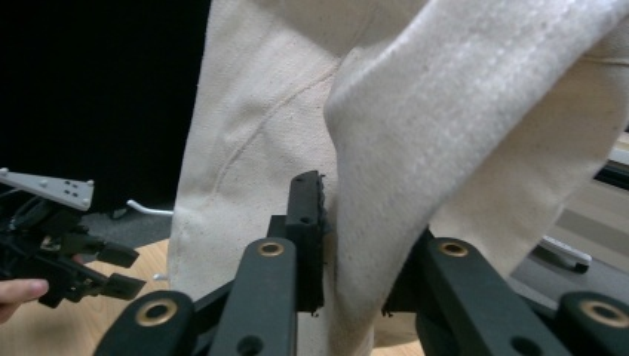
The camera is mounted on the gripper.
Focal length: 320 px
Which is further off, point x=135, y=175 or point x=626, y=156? Point x=135, y=175
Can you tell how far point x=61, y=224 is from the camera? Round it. Roughly 0.30 m
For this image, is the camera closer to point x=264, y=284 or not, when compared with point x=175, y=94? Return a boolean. True
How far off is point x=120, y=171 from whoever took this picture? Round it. Roughly 1.18 m
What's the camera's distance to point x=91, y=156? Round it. Roughly 1.09 m
